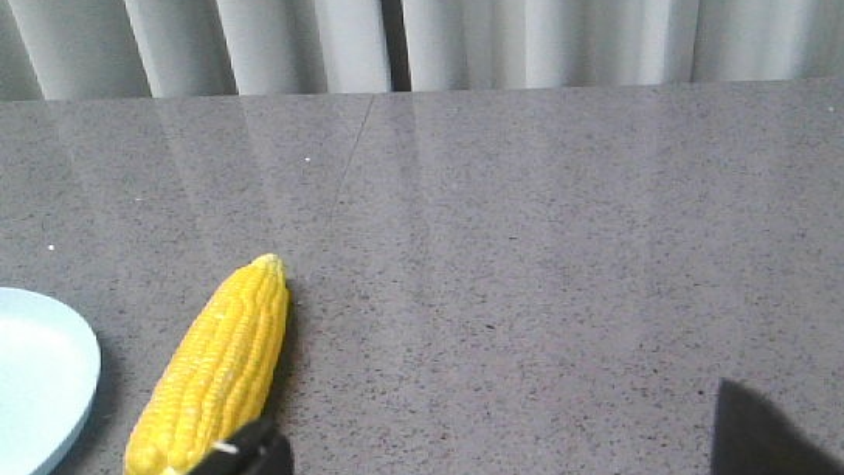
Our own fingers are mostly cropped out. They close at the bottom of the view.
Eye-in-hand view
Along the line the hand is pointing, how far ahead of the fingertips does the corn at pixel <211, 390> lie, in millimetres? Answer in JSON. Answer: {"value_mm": 212}
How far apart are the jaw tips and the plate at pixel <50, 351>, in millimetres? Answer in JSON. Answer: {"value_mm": 412}
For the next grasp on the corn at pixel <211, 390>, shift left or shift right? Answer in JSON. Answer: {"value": "left"}
